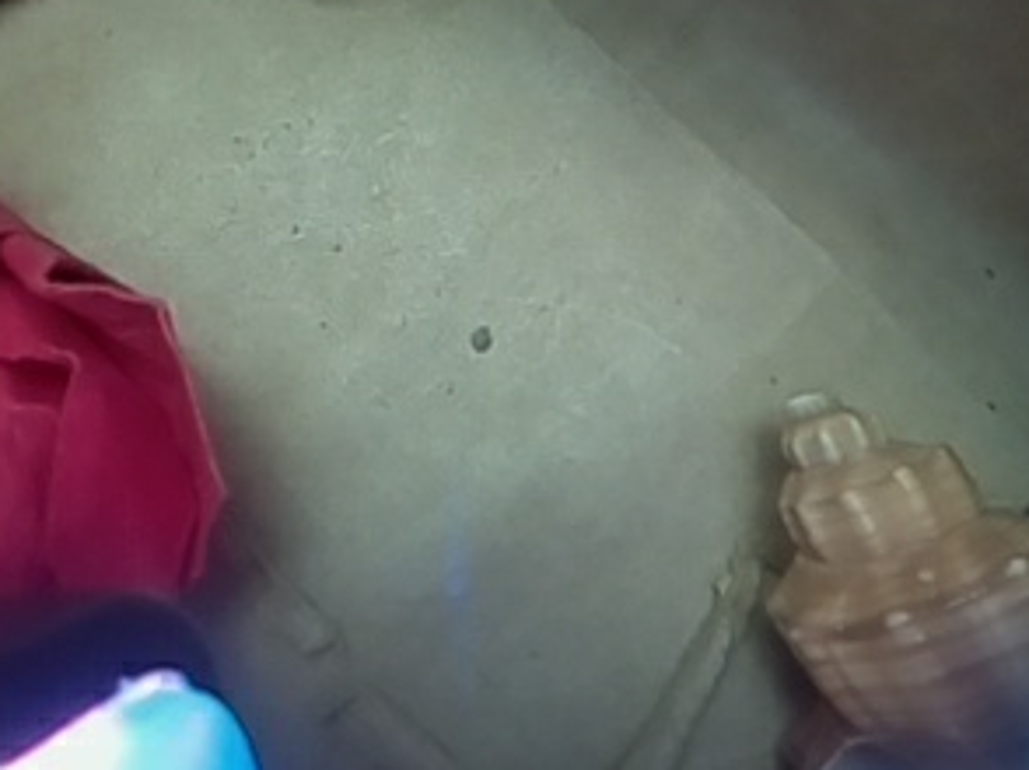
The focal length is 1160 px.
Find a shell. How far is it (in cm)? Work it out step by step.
Location: (932, 607)
Edges: (868, 733), (968, 471)
Size in pixels = sqrt((968 - 868)**2 + (733 - 471)**2) = 280 px
Actual size ~ 2.5 cm
Distance from the camera = focal length * actual size / size in pixels = 1160 * 2.5 / 280 = 10.4 cm
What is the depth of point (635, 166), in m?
0.126
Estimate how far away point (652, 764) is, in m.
0.116
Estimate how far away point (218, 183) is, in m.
0.120
